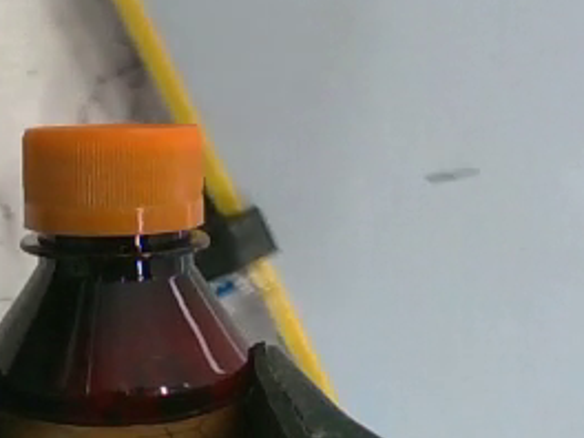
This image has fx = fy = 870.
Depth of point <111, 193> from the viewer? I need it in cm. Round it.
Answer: 12 centimeters.
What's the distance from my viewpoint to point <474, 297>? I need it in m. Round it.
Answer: 0.22 meters.
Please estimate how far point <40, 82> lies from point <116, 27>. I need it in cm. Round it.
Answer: 3 centimeters.
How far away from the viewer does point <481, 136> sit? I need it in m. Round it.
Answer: 0.21 meters.
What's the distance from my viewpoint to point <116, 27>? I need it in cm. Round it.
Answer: 24 centimeters.
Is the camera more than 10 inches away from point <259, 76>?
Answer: No.
